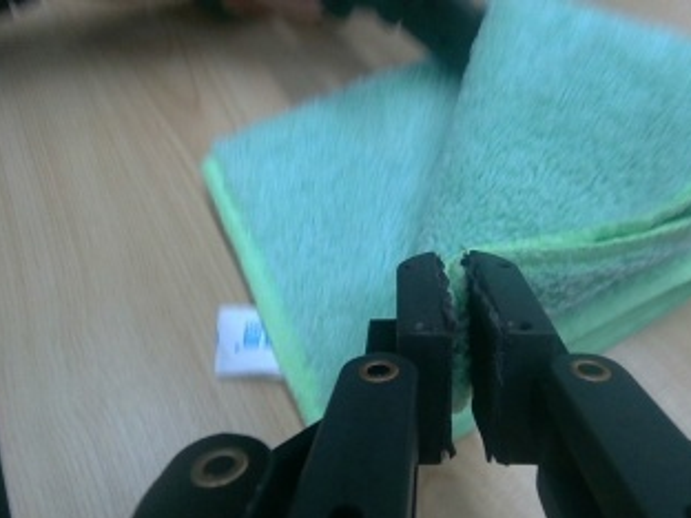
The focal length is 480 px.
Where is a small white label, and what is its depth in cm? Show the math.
Location: (244, 346)
Edge pixels: (248, 306), (248, 375)
Apparent size = 375 - 306 = 69 px
Physical size ≈ 2.2 cm
Depth = focal length · physical size / apparent size = 480 · 2.2 / 69 = 15.3 cm
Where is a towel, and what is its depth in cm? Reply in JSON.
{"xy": [565, 160], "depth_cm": 13.8}
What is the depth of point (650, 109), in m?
0.143
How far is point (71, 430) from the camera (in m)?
0.140
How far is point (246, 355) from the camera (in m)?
0.147
